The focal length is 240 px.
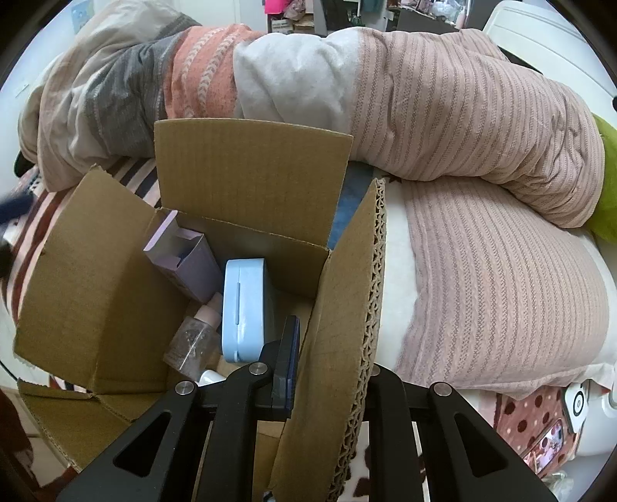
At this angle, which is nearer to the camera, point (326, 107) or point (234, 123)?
point (234, 123)

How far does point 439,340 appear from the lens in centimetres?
17.3

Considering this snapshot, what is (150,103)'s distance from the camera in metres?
0.242

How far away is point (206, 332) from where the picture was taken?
0.651ft

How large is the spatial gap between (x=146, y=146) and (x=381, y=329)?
454 mm

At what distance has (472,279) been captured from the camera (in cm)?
17.9

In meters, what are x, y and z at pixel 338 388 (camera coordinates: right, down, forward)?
(0.009, 0.039, 0.066)

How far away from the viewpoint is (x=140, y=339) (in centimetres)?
15.3

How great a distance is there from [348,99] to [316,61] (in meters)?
0.054

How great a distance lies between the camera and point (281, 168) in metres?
0.122

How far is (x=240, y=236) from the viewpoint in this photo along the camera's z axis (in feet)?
0.526

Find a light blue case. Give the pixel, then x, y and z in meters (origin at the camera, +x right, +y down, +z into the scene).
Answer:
(242, 309), at (-0.044, 0.031, 0.153)

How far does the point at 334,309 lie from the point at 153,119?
1.279 feet

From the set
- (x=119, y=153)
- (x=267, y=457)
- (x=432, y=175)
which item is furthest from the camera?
(x=119, y=153)

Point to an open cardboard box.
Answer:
(96,278)

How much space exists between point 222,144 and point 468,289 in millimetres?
219

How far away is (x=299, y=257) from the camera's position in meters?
0.165

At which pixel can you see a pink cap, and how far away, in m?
(208, 315), 0.203 m

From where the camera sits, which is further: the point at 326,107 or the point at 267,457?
the point at 326,107

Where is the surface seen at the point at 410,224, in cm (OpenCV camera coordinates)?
(12.9, -4.8, 28.2)

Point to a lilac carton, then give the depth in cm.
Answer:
(185, 263), 15.8 cm
